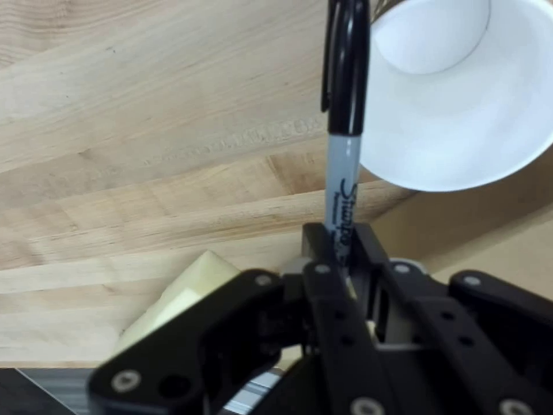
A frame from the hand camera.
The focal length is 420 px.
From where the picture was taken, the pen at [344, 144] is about 14.9 cm away.
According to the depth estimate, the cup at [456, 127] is 22.5 cm from the camera.
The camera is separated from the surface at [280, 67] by 29.0 cm.
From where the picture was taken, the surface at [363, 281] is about 15.2 cm away.
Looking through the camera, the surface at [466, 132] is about 21.8 cm away.
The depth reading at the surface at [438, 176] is 20.3 cm.
